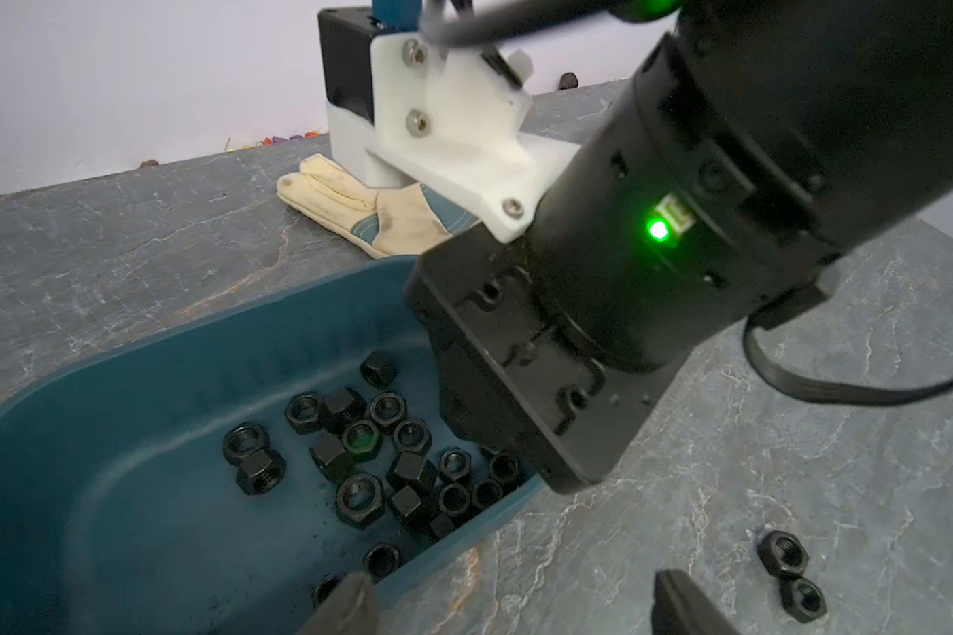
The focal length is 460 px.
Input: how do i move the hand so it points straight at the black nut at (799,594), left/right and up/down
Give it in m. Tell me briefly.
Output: Just 0.158 metres to the right and 0.141 metres down.
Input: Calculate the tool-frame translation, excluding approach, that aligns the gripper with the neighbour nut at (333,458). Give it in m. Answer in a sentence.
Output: To line the gripper up with the neighbour nut at (333,458) in its own frame, it should move 0.093 metres to the left and 0.077 metres down.
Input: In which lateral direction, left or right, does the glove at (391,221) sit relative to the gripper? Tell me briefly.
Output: Left, I think.
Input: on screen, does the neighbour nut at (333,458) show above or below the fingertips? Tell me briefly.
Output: The neighbour nut at (333,458) appears above the fingertips in the photo.
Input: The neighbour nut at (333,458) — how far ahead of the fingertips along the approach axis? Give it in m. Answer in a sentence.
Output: I'd say 0.127 metres.
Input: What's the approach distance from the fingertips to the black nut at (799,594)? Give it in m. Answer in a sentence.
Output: That'd be 0.099 metres.
